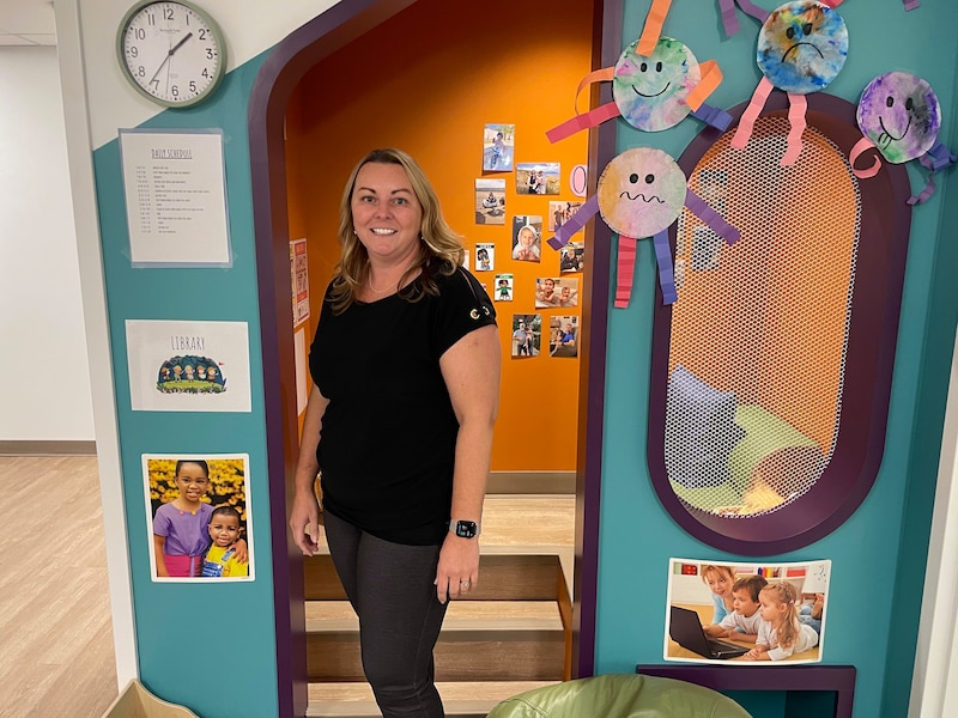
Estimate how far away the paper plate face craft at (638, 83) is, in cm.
148.8
